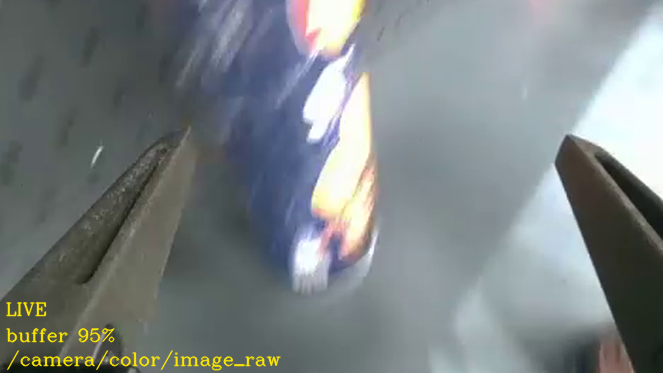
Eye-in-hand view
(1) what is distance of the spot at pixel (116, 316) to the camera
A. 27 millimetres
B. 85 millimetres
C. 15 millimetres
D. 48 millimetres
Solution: B
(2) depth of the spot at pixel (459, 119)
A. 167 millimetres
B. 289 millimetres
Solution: B
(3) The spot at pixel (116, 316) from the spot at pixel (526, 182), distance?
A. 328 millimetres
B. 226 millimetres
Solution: B
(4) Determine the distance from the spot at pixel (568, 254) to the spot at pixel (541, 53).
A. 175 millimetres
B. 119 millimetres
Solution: A
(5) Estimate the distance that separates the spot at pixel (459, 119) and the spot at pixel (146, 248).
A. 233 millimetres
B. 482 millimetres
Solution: A
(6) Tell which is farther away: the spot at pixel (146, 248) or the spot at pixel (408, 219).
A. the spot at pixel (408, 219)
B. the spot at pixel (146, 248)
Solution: A
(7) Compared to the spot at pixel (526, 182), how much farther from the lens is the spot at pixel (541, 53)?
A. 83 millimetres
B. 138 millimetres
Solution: A
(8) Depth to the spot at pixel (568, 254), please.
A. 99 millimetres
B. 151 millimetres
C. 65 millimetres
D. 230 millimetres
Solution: D
